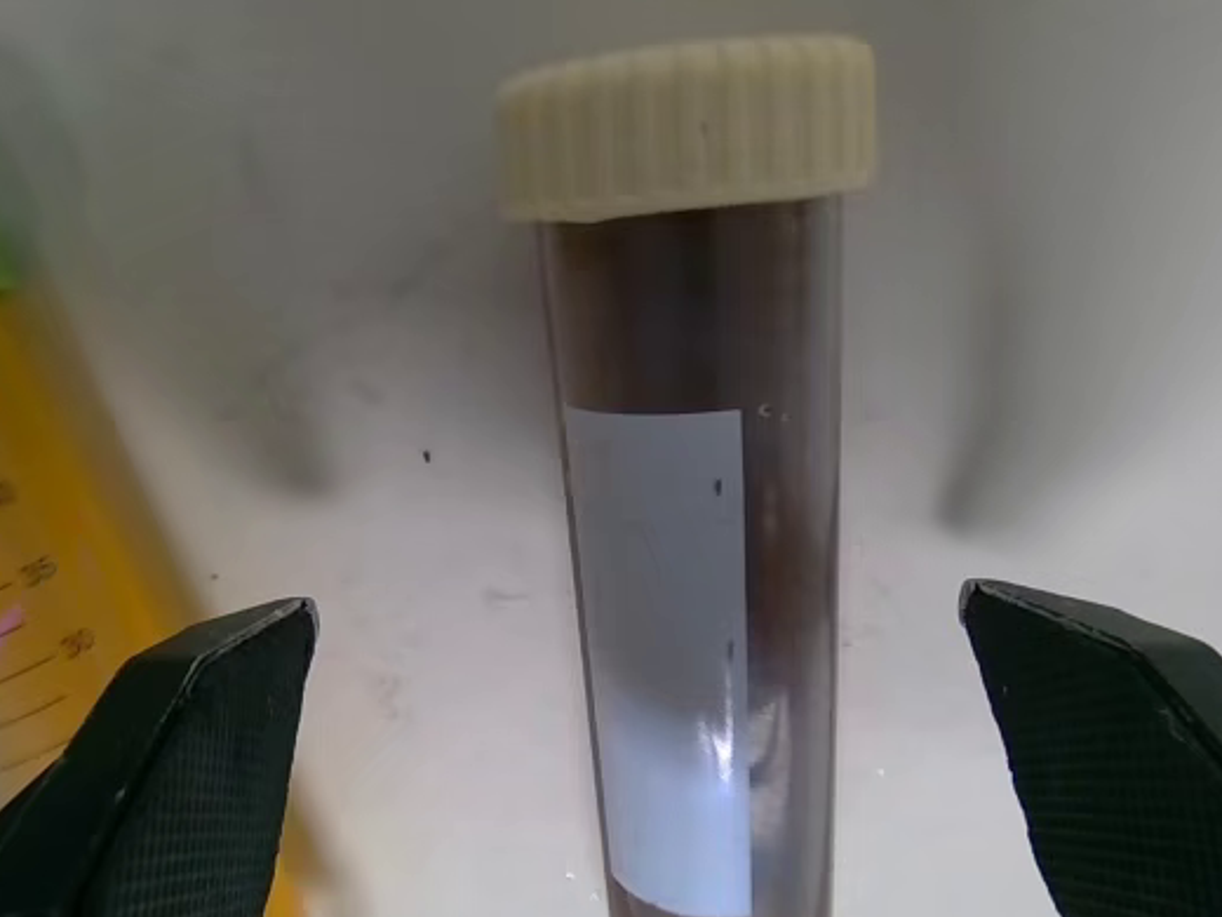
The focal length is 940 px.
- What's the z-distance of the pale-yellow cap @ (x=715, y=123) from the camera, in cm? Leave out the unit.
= 7.0
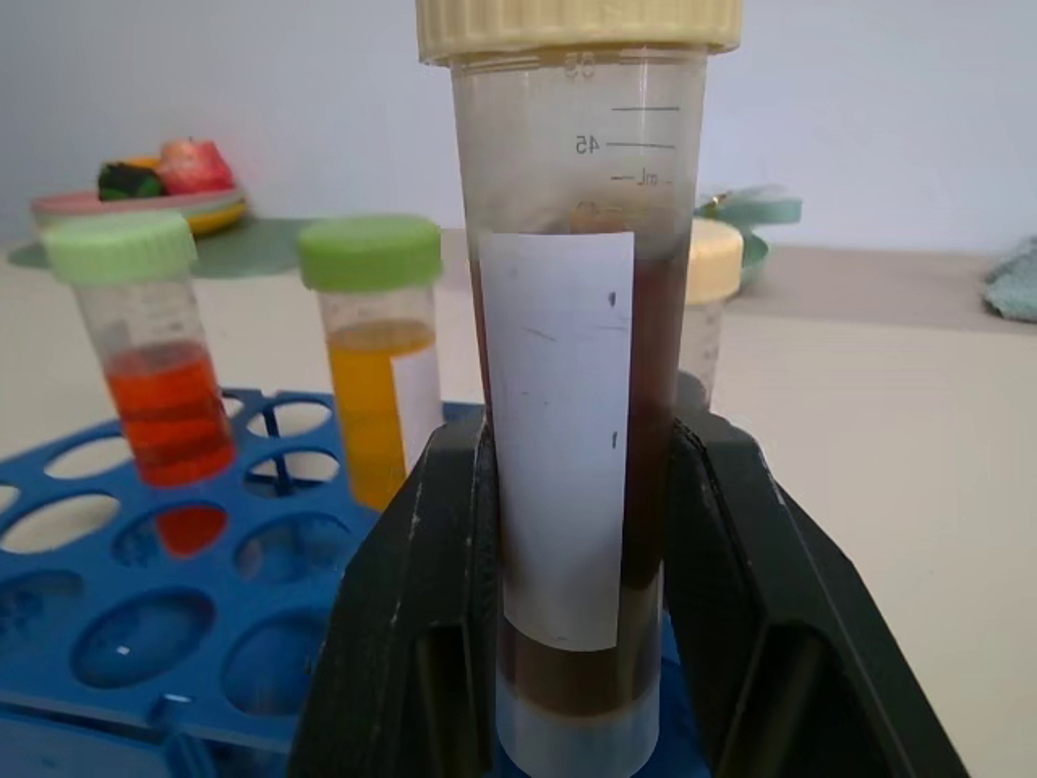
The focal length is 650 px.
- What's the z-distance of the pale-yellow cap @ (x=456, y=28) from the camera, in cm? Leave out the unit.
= 6.4
